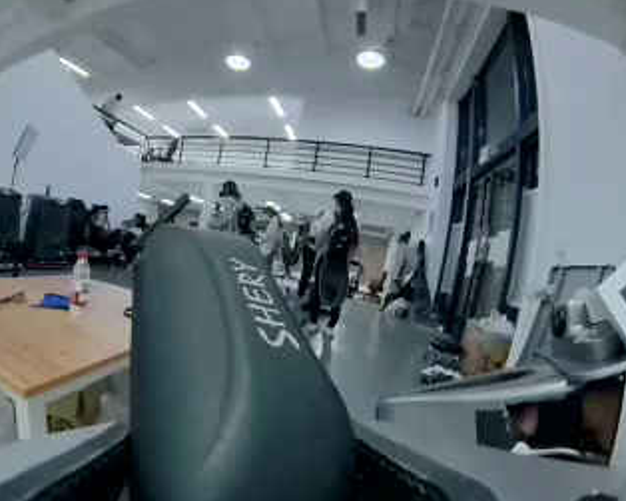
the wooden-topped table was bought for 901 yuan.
(1) When you look at this picture and think about how far things are from the camera, which would you say is nearer, the spot at (x=240, y=108) or the case at pixel (x=236, y=428)?
Solution: The case at pixel (x=236, y=428)
(2) Give an estimate of the distance between the case at pixel (x=236, y=428) and the spot at (x=429, y=92). Round it.
Solution: 7.3 meters
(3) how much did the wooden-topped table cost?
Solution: 901 yuan
(4) How far does the spot at (x=511, y=200) lie from the point of view of this shot? Round it.
Solution: 3.8 meters
(5) Calculate the distance from the spot at (x=22, y=332) to the spot at (x=511, y=200). Round it.
Solution: 4.7 meters
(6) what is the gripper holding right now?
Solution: nothing that i can see
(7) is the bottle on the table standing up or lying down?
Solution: standing upright
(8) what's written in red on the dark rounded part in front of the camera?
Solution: the writing is white, not red, and says shery
